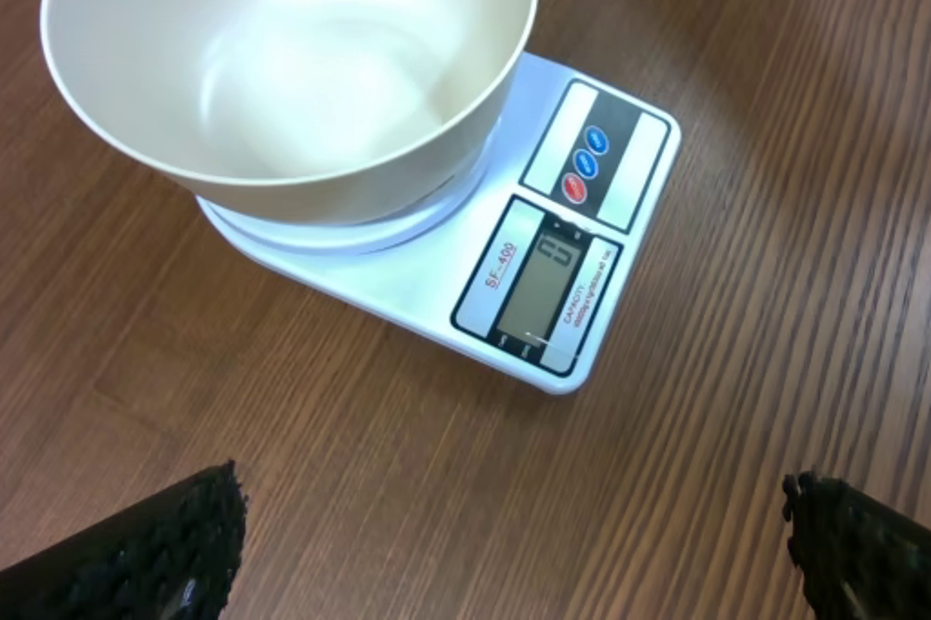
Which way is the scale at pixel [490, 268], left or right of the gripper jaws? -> left
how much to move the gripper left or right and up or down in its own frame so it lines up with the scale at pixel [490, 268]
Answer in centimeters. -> 2 left, 3 down
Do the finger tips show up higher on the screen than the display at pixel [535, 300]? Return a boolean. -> false
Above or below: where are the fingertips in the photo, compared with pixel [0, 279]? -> below
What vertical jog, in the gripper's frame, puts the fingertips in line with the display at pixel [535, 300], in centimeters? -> 4 down
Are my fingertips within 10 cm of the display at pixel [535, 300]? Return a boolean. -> false
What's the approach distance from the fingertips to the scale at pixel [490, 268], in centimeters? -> 16
